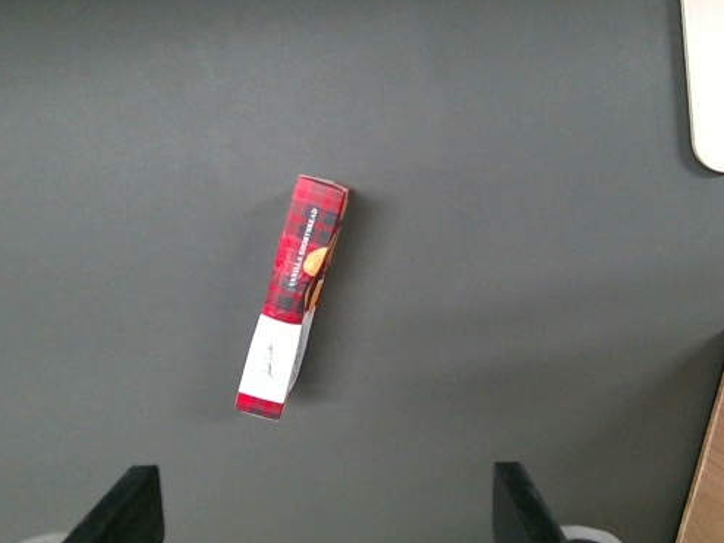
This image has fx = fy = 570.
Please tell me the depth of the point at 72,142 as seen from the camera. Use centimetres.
54.1 cm
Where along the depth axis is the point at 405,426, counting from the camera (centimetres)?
57.6 cm
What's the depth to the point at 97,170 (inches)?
21.4 in
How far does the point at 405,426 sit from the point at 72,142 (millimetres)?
426 mm
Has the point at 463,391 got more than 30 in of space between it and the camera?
nope
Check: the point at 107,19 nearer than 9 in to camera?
nope
